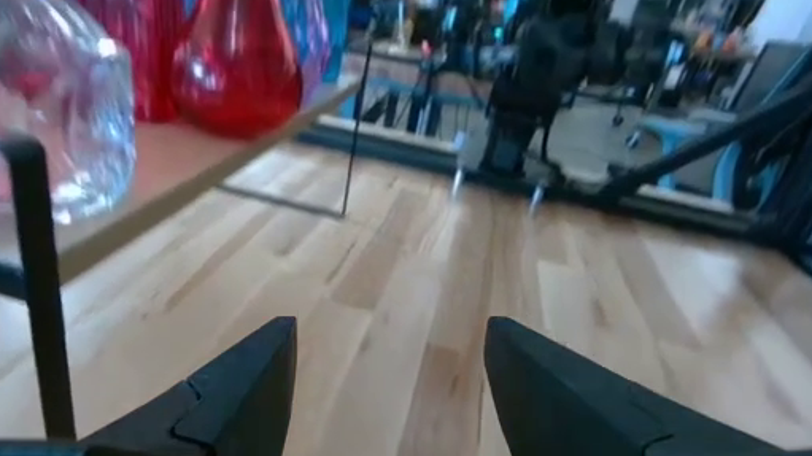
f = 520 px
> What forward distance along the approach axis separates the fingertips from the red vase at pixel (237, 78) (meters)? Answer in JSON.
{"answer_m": 0.161}
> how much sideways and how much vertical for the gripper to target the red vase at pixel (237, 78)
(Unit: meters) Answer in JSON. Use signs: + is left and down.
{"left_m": 0.065, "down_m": -0.049}
